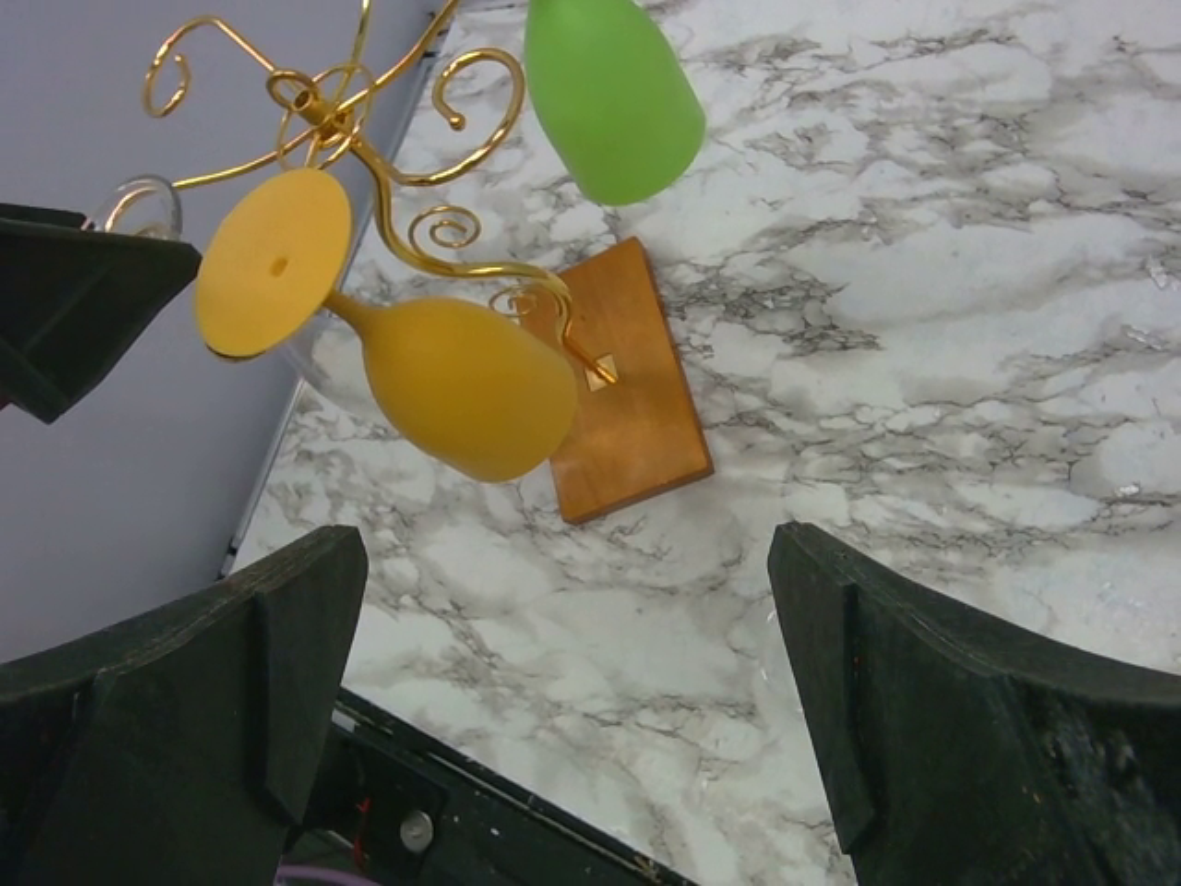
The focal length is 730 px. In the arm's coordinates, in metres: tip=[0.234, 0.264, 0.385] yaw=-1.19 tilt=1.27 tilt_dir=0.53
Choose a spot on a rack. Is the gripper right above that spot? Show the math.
Rack: pixel (353, 130)
Spot straight below the gripper: (842, 659)
Offset right in the image ≈ -0.133 m
Offset up in the image ≈ 0.209 m
Image right, in the arm's axes = (cos(yaw), sin(yaw)) = (cos(-1.19), sin(-1.19)) = (0.372, -0.928)
Image up, in the arm's axes = (-sin(yaw), cos(yaw)) = (0.928, 0.372)
Move = offset right · image right + offset up · image up = -0.133 · (0.372, -0.928) + 0.209 · (0.928, 0.372) = (0.144, 0.201) m
Goal = tip + move = (0.234, 0.264) + (0.144, 0.201) = (0.378, 0.465) m
Length of the move = √(0.144² + 0.201²) = 0.247 m
Lined up (within 0.02 m)? 0.247 ≥ 0.02, so no
